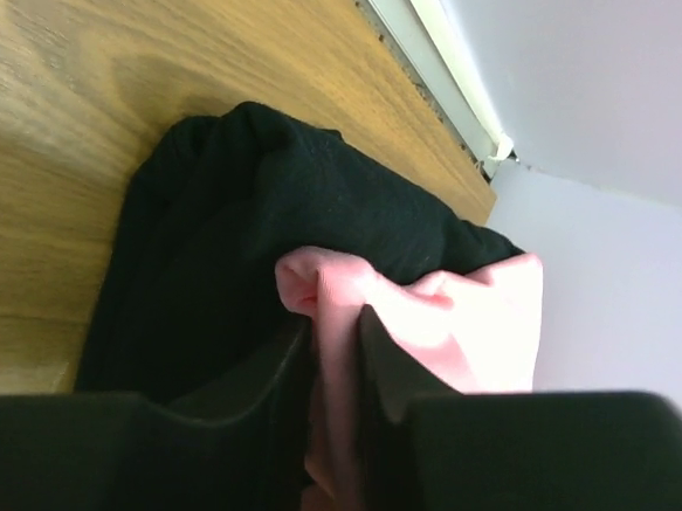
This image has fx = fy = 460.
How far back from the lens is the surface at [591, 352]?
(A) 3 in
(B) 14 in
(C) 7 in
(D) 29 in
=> B
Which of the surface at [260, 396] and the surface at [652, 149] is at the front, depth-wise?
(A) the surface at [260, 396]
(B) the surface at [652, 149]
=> A
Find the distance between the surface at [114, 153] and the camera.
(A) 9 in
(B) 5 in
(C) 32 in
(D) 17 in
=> B
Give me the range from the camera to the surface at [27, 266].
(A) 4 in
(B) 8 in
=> A
